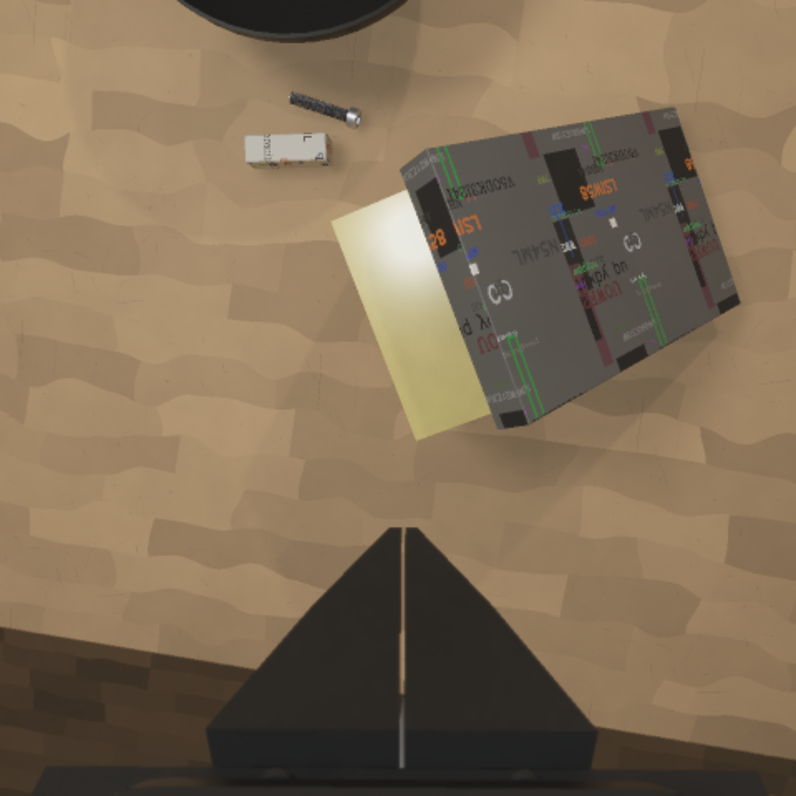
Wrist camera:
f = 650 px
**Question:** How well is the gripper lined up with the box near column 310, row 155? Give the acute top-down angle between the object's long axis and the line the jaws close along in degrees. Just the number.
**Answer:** 1

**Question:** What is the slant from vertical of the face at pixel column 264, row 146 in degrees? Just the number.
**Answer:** 90

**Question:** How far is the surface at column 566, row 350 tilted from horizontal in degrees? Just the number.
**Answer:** 43

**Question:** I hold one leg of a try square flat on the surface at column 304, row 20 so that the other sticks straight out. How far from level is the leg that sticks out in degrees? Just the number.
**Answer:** 44

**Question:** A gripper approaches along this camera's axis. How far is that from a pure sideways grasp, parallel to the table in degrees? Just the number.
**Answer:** 81

